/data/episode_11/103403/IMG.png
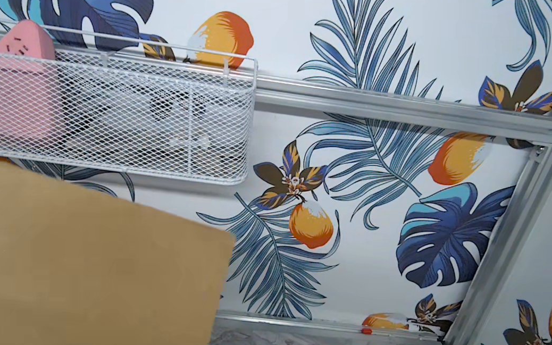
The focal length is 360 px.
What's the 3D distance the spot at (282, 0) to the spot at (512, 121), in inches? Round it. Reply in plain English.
Measured point to point, the spot at (282, 0) and the spot at (512, 121) are 14 inches apart.

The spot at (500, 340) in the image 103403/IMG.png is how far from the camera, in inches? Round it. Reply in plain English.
The camera is separated from the spot at (500, 340) in the image 103403/IMG.png by 21 inches.

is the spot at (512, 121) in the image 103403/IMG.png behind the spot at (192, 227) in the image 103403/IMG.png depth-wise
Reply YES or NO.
YES

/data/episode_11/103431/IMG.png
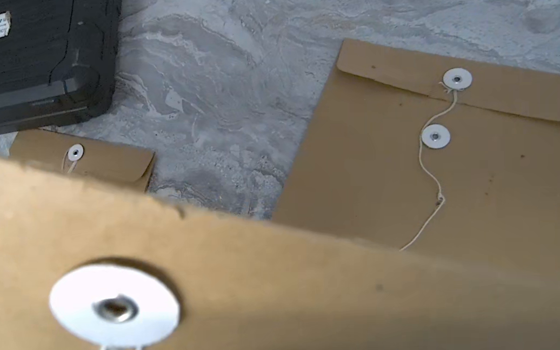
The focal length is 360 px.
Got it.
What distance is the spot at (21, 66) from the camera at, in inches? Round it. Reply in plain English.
The range from the camera to the spot at (21, 66) is 16 inches.

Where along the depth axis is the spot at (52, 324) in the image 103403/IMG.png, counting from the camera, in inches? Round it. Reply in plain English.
The z-distance from the camera to the spot at (52, 324) in the image 103403/IMG.png is 4 inches.

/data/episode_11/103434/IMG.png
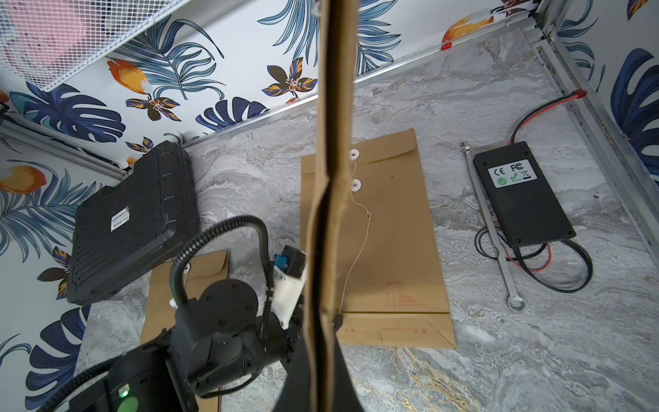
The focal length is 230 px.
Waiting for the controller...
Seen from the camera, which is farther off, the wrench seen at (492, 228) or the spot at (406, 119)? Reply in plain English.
Seen from the camera, of the wrench seen at (492, 228) and the spot at (406, 119) the further one is the spot at (406, 119).

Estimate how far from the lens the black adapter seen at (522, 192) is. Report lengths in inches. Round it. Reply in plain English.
The estimated depth of the black adapter seen at (522, 192) from the camera is 13 inches.

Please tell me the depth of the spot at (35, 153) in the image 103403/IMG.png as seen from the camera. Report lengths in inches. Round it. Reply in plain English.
The camera is separated from the spot at (35, 153) in the image 103403/IMG.png by 16 inches.

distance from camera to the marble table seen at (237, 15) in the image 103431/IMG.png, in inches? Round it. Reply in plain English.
The distance between the lens and the marble table seen at (237, 15) in the image 103431/IMG.png is 20 inches.

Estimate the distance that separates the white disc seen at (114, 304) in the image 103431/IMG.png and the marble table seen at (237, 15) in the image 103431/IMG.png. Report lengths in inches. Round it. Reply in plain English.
From the white disc seen at (114, 304) in the image 103431/IMG.png to the marble table seen at (237, 15) in the image 103431/IMG.png it is 19 inches.

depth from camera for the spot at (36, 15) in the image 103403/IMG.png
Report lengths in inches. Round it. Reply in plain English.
Along the camera's viewing axis, the spot at (36, 15) in the image 103403/IMG.png is 18 inches out.

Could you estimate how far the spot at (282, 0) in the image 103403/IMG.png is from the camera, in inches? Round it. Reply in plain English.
Measured from the camera, the spot at (282, 0) in the image 103403/IMG.png is 18 inches away.

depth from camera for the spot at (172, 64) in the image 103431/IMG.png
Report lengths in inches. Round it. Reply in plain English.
The camera sees the spot at (172, 64) in the image 103431/IMG.png at a depth of 19 inches.

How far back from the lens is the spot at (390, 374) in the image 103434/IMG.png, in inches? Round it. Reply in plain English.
The distance from the camera to the spot at (390, 374) in the image 103434/IMG.png is 13 inches.

